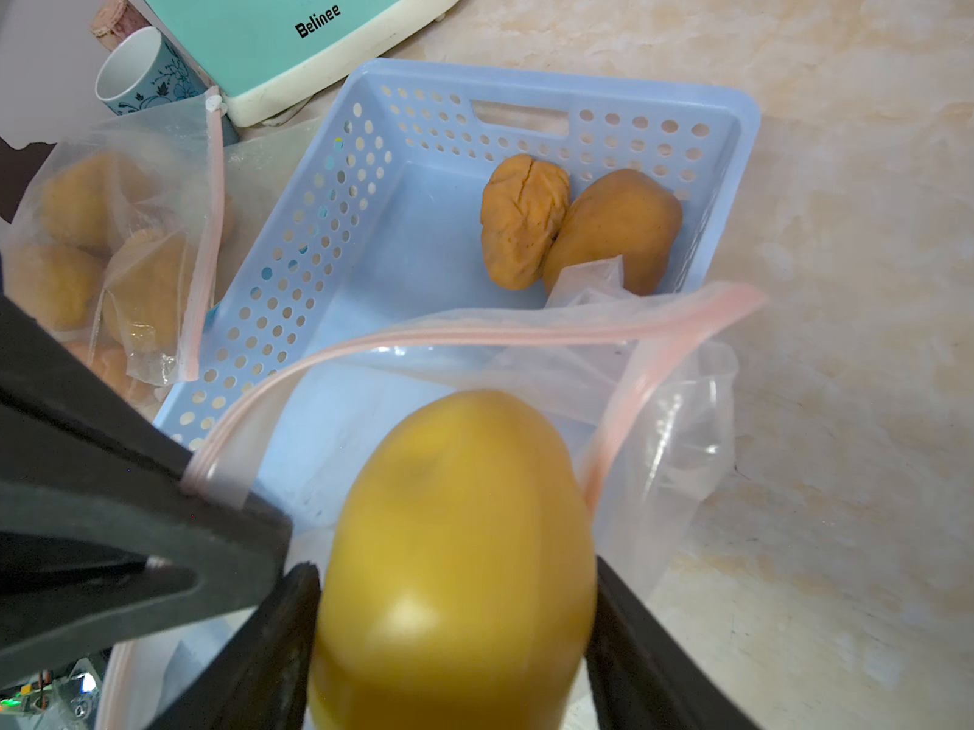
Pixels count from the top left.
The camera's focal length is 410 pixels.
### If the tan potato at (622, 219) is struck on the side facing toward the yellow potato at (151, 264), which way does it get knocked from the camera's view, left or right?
right

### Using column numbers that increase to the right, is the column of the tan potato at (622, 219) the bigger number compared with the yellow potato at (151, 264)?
yes

